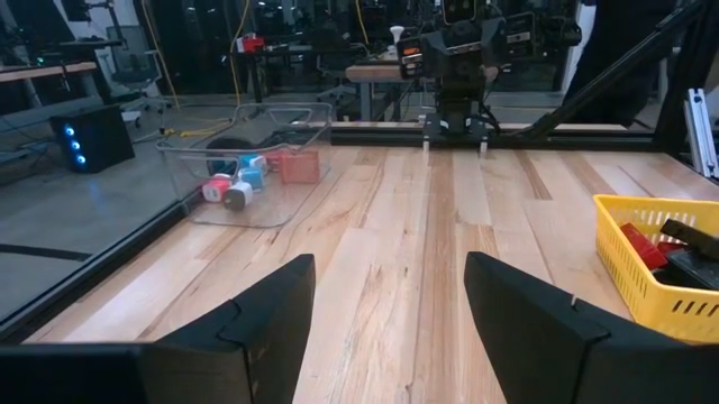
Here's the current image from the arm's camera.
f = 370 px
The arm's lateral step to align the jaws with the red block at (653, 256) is 243 millimeters to the right.
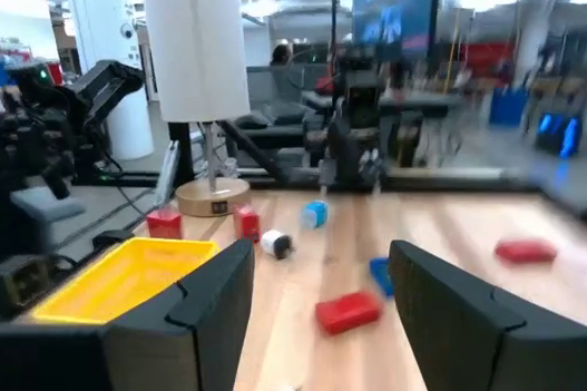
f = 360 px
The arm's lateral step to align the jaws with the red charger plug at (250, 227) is 68 millimeters to the left.
